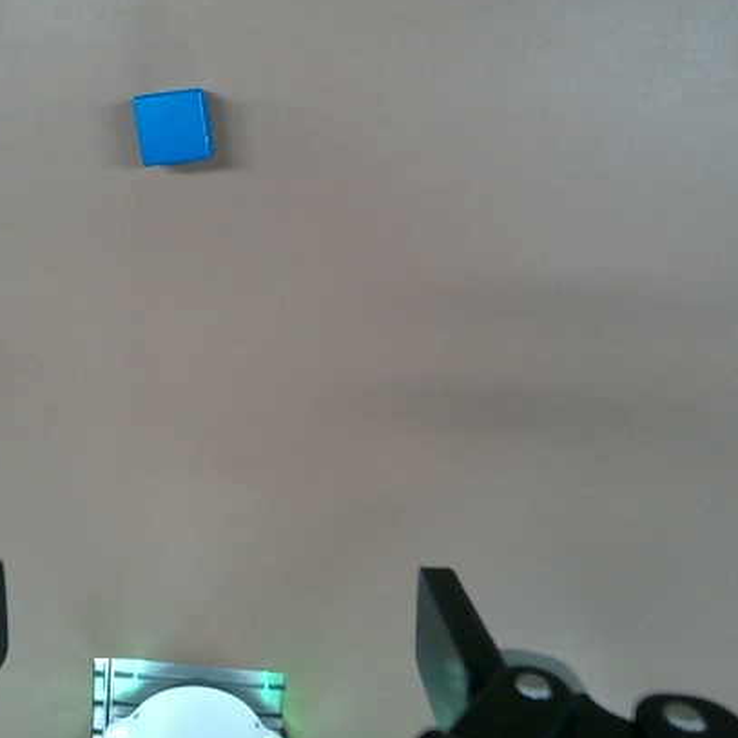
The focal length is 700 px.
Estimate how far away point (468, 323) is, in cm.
59.5
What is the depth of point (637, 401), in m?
0.616
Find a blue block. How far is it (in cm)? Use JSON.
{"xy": [174, 129], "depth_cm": 49.9}
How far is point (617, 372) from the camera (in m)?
0.608
